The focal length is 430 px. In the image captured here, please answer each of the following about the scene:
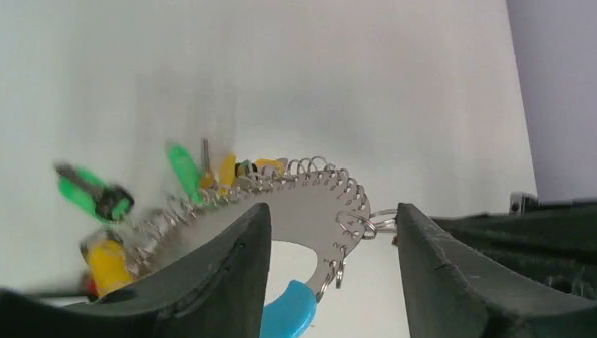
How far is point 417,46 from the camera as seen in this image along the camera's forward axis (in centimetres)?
56.2

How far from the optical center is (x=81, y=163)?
0.303 meters

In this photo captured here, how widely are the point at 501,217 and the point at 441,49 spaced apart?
44.7cm

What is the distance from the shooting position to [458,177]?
0.569 metres

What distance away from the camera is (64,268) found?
0.944 feet

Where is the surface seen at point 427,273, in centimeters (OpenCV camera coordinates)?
(3.1, 2.5, 10.1)

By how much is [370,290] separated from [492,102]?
39.5cm

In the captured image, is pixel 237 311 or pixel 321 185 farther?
pixel 321 185

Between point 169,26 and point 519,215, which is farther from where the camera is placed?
point 169,26

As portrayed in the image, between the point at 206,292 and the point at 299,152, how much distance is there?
1.103ft

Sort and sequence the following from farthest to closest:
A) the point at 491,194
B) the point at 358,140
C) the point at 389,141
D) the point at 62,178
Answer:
the point at 491,194
the point at 389,141
the point at 358,140
the point at 62,178

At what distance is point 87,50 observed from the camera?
1.040ft

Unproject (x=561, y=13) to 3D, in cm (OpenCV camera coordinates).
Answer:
(47.2, -28.0, 72.8)

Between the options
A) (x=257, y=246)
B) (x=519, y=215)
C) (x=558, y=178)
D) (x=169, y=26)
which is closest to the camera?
(x=257, y=246)

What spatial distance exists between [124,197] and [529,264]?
0.261 meters

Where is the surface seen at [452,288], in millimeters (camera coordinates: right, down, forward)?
(29, 22, 79)

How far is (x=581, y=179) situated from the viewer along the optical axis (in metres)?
0.704

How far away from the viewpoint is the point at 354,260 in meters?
0.434

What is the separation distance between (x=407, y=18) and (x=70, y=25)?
0.403 metres

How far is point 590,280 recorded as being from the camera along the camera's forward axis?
7.26 inches

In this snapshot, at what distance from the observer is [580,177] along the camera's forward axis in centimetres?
70.6

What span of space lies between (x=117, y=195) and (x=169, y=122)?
0.067 metres

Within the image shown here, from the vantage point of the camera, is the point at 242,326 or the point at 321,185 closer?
the point at 242,326
